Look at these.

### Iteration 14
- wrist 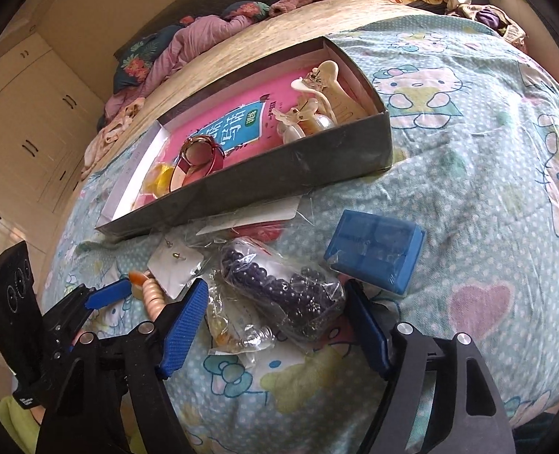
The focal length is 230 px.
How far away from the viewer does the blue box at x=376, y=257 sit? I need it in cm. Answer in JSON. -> {"answer_cm": 8.7}
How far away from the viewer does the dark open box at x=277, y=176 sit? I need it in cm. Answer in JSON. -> {"answer_cm": 13.2}
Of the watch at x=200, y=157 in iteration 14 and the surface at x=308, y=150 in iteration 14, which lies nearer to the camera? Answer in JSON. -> {"answer": "surface at x=308, y=150 in iteration 14"}

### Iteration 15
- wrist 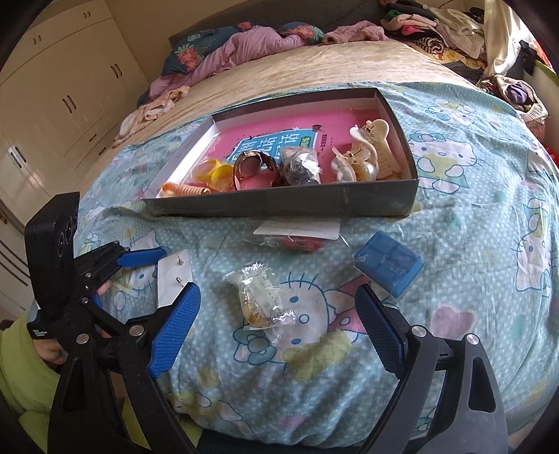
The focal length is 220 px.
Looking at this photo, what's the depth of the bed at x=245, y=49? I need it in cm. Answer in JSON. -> {"answer_cm": 105.1}
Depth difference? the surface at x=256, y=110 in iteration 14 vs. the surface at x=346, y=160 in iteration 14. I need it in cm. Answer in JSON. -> {"answer_cm": 9.9}

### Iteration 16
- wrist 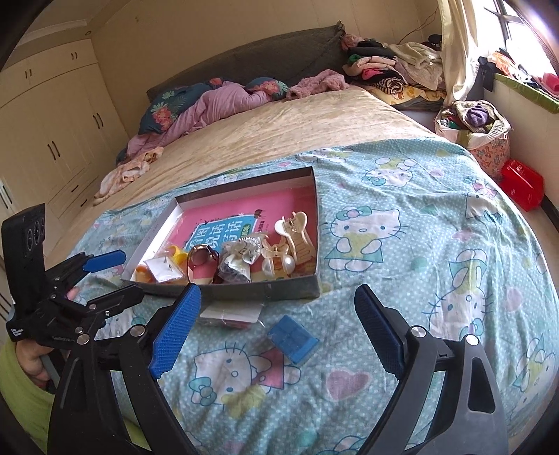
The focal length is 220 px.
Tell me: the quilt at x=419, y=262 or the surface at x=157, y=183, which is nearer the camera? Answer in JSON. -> {"answer": "quilt at x=419, y=262"}
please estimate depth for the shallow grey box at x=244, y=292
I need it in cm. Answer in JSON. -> {"answer_cm": 22.0}
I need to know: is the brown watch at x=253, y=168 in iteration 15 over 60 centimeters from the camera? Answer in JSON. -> {"answer": false}
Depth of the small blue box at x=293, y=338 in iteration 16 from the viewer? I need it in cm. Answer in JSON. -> {"answer_cm": 17.2}

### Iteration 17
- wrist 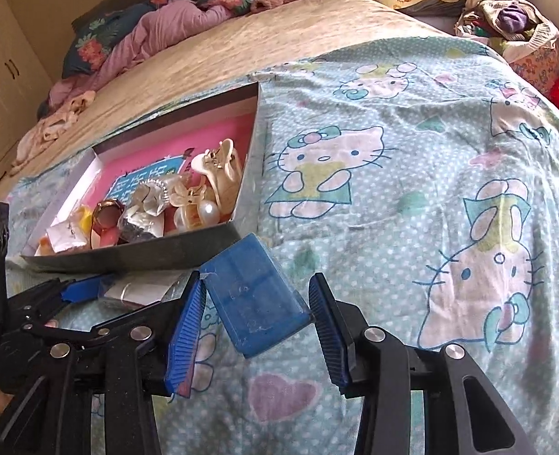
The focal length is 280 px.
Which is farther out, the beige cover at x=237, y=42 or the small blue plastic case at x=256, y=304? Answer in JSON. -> {"answer": "beige cover"}
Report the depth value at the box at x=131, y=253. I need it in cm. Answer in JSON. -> {"answer_cm": 19.4}
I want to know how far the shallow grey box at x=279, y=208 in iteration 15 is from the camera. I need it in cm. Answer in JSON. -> {"answer_cm": 18.6}
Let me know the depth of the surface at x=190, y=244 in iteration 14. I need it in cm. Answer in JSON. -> {"answer_cm": 15.7}
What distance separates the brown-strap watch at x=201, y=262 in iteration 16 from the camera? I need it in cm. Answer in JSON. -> {"answer_cm": 29.6}
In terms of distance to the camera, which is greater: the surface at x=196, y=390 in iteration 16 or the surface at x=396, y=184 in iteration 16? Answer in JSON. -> {"answer": "surface at x=396, y=184 in iteration 16"}
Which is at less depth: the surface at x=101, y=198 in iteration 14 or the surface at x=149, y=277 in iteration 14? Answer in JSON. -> {"answer": "surface at x=149, y=277 in iteration 14"}
